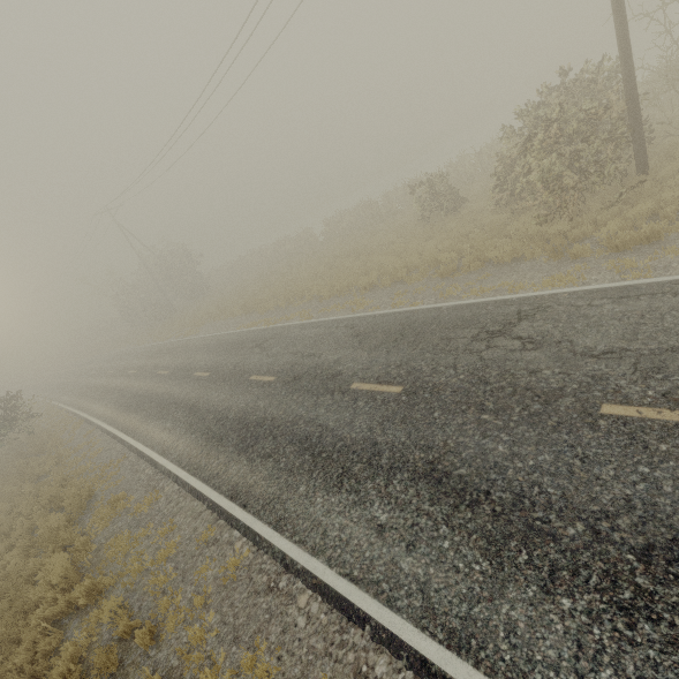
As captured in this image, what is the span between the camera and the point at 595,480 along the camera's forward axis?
4.40 m

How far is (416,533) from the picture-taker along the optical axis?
497 cm

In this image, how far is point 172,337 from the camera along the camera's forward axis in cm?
2886

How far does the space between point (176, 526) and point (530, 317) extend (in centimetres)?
883

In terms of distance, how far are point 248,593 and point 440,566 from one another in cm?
317

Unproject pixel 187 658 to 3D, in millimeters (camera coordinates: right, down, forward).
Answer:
(-2176, 4559, 5191)

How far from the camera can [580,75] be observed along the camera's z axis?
12053 millimetres

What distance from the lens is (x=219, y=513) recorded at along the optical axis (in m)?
7.57

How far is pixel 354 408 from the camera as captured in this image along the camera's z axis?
8019 millimetres

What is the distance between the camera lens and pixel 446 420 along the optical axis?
6386 mm

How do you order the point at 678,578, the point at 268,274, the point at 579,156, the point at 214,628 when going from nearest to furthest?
the point at 678,578
the point at 214,628
the point at 579,156
the point at 268,274

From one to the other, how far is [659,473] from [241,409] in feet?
30.4

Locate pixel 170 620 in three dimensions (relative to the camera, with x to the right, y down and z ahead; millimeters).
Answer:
(-2748, 4555, 5888)

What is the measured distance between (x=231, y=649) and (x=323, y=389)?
213 inches

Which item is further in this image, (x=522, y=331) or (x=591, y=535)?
(x=522, y=331)

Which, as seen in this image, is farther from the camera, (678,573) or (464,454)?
(464,454)

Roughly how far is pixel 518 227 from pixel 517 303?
5.01 m

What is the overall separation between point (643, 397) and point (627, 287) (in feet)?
10.5

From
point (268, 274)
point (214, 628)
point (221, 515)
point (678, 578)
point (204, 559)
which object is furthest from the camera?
point (268, 274)

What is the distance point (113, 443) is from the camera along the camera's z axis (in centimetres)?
1453

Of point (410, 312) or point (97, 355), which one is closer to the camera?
point (410, 312)
